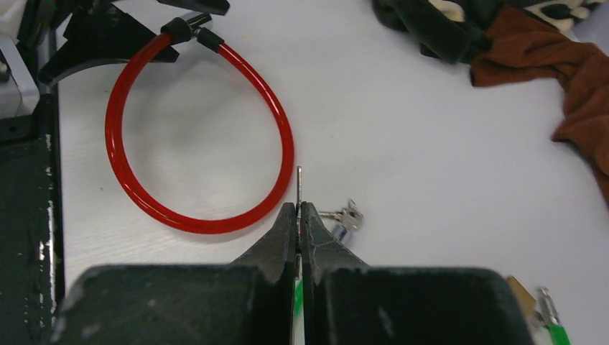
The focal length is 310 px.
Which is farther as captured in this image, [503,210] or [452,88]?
[452,88]

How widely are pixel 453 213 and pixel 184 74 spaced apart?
13.12 inches

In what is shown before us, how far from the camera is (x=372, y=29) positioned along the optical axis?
413mm

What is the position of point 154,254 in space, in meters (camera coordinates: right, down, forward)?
(-0.133, 0.072, 0.276)

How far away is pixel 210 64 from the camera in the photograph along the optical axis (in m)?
0.356

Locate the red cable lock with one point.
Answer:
(130,180)

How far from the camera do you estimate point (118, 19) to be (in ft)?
0.929

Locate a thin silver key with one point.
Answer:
(299,183)

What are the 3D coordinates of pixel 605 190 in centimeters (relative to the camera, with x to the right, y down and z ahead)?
(35.9, 2.0, 36.6)

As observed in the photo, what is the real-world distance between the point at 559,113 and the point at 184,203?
1.571 ft

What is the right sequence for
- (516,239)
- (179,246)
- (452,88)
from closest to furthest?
1. (179,246)
2. (516,239)
3. (452,88)

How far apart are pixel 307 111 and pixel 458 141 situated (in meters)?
0.185

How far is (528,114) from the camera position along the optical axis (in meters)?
0.400

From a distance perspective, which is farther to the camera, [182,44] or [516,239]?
[182,44]

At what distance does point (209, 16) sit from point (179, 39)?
0.056 m

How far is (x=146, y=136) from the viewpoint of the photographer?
0.314m

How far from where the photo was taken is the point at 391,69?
394 millimetres

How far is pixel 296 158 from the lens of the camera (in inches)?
12.97

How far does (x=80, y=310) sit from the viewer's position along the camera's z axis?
3.2cm
